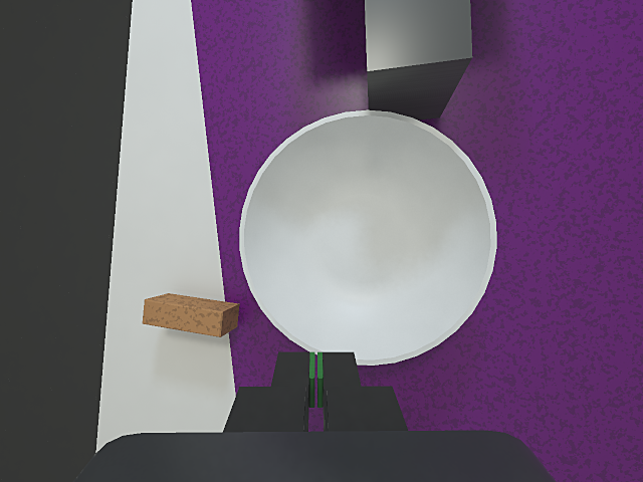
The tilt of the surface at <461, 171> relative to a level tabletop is 63°.
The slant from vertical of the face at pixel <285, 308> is 33°.
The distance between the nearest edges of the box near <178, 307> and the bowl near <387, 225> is 3.1cm.
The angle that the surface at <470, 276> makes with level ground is 60°.
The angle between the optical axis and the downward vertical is 10°.
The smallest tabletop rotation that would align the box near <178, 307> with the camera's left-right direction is 6°.
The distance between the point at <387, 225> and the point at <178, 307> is 15.0cm.
